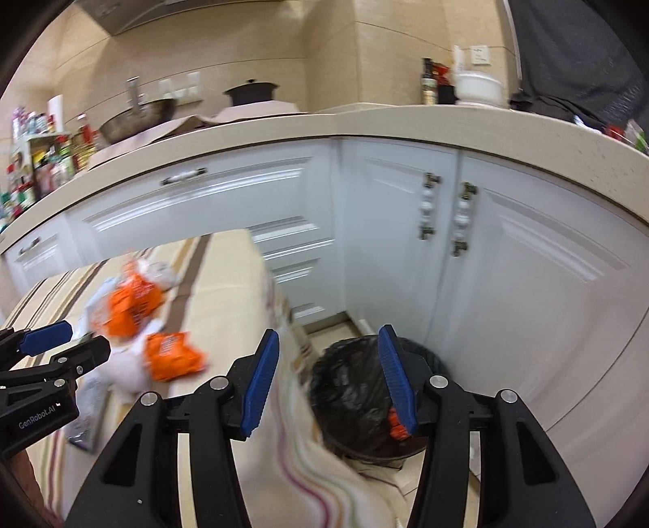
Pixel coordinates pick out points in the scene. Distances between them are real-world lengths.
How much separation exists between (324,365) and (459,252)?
0.33m

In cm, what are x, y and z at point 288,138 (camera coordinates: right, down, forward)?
(-10.1, -34.3, 56.6)

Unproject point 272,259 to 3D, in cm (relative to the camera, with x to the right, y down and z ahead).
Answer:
(-16.8, -4.1, 74.7)

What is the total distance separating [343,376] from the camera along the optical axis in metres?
0.50

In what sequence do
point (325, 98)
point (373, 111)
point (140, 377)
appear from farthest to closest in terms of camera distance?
point (325, 98), point (373, 111), point (140, 377)

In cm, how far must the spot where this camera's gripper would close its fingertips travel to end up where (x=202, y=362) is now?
13.0

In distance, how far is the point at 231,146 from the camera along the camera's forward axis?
1.698 ft

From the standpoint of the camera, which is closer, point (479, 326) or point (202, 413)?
point (202, 413)

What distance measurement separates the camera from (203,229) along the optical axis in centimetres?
60.6

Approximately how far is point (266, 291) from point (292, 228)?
0.41 m

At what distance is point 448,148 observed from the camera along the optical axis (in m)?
0.33

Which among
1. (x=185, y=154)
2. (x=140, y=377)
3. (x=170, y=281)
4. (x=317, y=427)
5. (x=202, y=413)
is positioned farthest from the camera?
(x=185, y=154)

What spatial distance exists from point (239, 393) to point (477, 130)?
1.184 ft

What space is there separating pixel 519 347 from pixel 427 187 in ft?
0.98

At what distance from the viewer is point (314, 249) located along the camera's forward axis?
78.6cm

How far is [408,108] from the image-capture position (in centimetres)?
33.8

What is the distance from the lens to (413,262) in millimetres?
505

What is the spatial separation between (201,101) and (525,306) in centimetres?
131.2

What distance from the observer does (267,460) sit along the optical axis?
0.15 m

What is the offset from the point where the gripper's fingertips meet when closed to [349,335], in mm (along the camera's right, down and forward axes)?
(88, 218, 866)

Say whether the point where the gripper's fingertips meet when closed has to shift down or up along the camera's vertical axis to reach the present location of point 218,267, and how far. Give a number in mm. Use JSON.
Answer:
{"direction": "up", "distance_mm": 45}

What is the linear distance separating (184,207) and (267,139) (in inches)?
10.82

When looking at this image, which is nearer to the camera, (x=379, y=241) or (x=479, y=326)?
(x=479, y=326)

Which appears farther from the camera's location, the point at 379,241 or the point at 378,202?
the point at 379,241

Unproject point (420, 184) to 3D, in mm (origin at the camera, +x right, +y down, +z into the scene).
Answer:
(171, -163, 416)

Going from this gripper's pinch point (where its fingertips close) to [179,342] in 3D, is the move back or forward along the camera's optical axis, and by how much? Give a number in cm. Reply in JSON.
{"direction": "forward", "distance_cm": 5.1}

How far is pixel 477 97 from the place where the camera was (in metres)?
0.52
